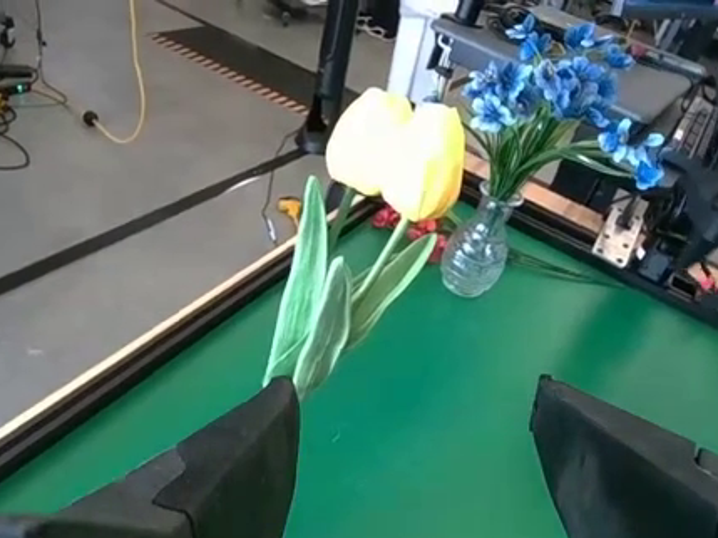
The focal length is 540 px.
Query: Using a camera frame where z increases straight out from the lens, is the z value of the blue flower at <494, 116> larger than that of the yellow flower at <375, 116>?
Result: yes
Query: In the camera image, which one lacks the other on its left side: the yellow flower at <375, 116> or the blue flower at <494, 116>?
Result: the yellow flower
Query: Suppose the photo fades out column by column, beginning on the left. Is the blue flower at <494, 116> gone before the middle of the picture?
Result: no
